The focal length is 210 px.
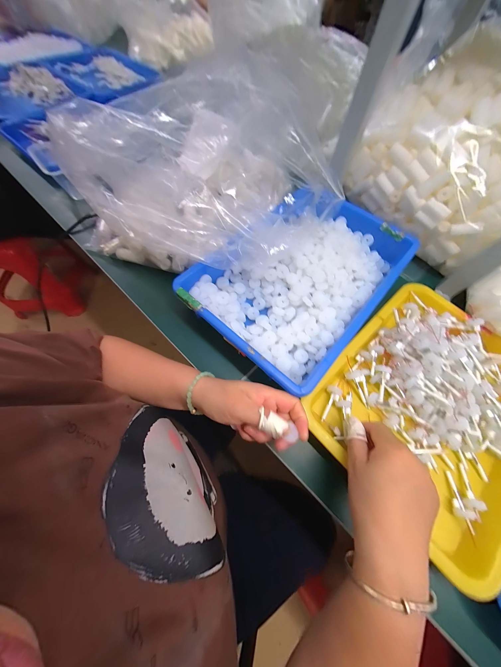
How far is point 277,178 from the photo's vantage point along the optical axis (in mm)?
380

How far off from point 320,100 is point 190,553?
80.2cm

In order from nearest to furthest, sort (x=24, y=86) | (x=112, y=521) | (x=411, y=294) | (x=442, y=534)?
(x=112, y=521)
(x=442, y=534)
(x=411, y=294)
(x=24, y=86)

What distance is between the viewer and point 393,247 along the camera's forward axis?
1.320 feet

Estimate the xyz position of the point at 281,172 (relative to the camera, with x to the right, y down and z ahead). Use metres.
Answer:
(0.054, -0.282, 0.373)

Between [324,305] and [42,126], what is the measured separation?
2.717 ft

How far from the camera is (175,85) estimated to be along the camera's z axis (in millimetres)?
288

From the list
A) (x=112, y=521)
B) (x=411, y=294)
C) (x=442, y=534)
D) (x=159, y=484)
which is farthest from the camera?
(x=411, y=294)

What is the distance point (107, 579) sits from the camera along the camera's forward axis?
0.174 metres

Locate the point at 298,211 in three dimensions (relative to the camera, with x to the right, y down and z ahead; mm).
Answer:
(83, -212, 372)

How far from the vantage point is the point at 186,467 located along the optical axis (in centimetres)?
27.0

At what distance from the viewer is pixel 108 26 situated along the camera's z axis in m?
0.908

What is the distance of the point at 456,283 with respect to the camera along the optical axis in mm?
393

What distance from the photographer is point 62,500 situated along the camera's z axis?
17.1cm

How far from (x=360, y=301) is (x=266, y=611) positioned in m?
0.574

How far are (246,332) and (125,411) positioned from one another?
0.183 m

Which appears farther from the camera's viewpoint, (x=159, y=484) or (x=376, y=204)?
(x=376, y=204)

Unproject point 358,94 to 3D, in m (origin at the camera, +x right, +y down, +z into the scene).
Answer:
(0.161, -0.354, 0.317)

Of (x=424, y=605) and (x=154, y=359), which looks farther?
(x=154, y=359)

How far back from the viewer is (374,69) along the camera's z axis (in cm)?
29.2

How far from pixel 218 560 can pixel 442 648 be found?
44.8 cm

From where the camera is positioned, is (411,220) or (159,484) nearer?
(159,484)

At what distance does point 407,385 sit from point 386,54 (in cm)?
43.8
